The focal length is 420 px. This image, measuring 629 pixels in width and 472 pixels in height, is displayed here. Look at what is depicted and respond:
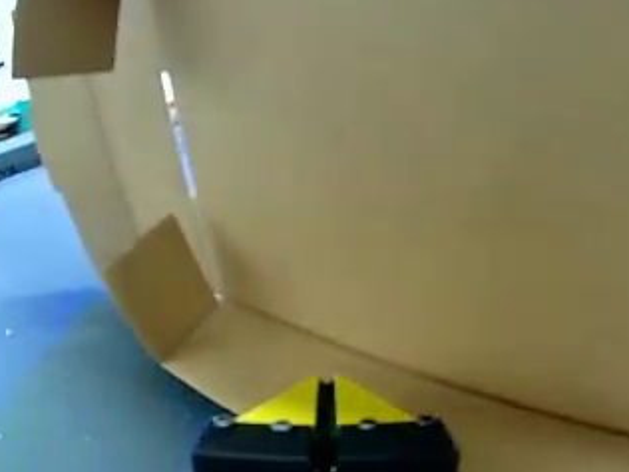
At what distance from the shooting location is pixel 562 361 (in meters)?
0.093

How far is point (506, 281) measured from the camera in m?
0.095

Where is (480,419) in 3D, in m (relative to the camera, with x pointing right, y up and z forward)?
(0.048, -0.054, 0.107)

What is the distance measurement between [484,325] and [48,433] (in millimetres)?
143

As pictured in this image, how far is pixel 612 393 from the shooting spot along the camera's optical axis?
0.087 meters

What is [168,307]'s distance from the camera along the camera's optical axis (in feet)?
0.486

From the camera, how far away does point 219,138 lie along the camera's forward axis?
13.1cm

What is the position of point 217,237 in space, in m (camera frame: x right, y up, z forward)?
(-0.036, -0.001, 0.155)

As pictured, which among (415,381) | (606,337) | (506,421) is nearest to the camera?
(606,337)

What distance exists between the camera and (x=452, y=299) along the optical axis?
0.350 ft

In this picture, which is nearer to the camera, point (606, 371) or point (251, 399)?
point (606, 371)

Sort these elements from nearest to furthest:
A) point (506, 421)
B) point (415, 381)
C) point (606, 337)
point (606, 337) < point (506, 421) < point (415, 381)

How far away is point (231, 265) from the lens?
0.158m

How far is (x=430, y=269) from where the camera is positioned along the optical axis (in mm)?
107

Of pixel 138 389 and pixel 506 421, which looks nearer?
pixel 506 421

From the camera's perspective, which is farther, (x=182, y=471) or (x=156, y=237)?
(x=156, y=237)

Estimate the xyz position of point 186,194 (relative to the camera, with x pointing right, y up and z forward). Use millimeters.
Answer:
(-48, 15, 149)

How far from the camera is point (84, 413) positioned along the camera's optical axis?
0.394ft

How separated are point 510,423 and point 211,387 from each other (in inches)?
3.72

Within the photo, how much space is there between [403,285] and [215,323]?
0.083 metres

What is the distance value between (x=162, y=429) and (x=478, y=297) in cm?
10.2

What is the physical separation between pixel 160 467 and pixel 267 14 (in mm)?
130

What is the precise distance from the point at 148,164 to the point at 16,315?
0.124 meters
